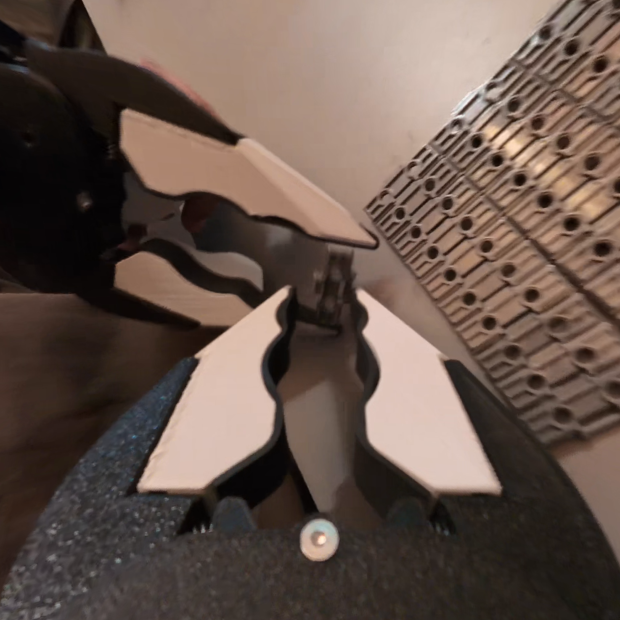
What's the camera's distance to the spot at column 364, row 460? 7.2 cm
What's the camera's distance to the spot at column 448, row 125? 13.8 cm
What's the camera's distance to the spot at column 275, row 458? 7.0 cm
